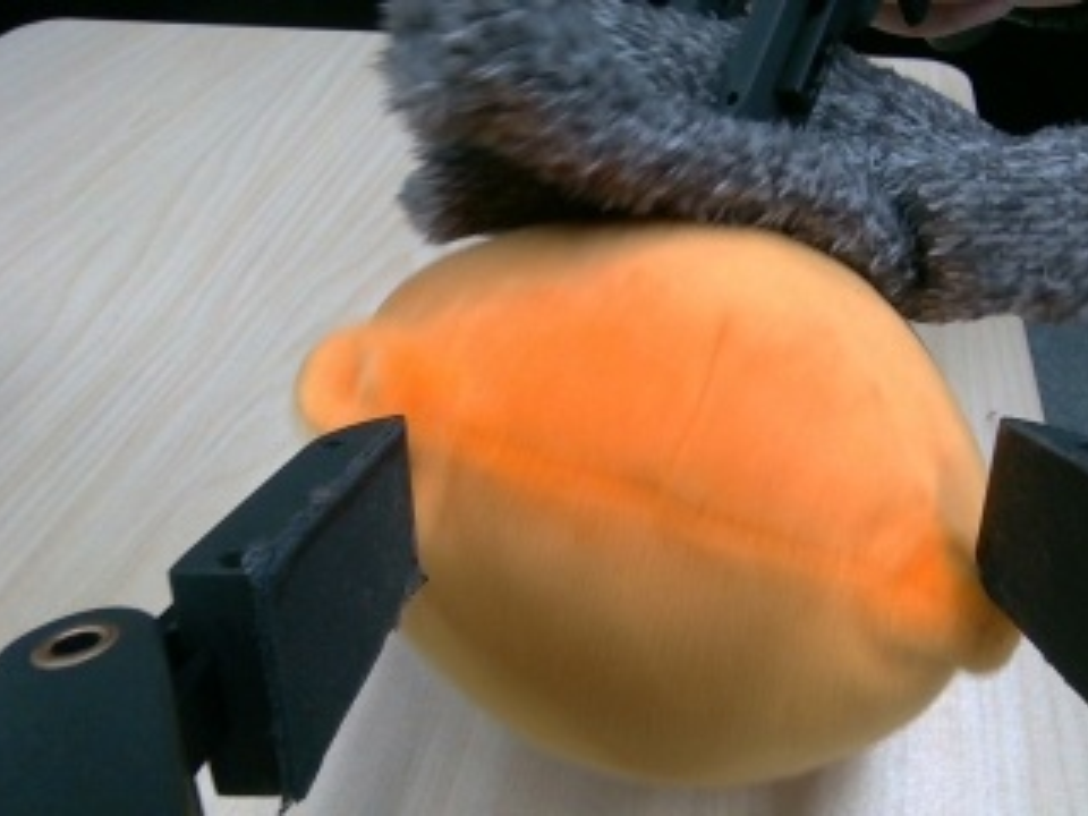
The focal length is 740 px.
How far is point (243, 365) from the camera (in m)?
0.260
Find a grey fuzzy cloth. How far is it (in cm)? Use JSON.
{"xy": [555, 93], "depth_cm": 10.6}
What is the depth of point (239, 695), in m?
0.061
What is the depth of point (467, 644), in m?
0.099
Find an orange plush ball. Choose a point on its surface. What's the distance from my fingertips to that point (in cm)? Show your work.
Where the fingertips would meet: at (695, 457), depth ≈ 11.4 cm
Orange plush ball: at (698, 477), depth ≈ 10.3 cm
Ahead = object depth - fingertip depth = 10.3 - 11.4 = -1.1 cm
Right of the fingertips ≈ 0.0 cm
Down from the fingertips ≈ 0.2 cm
Straight-line distance = sqrt(ahead^2 + right^2 + down^2) = sqrt((-1.1)^2 + 0.0^2 + 0.2^2) = 1.1 cm
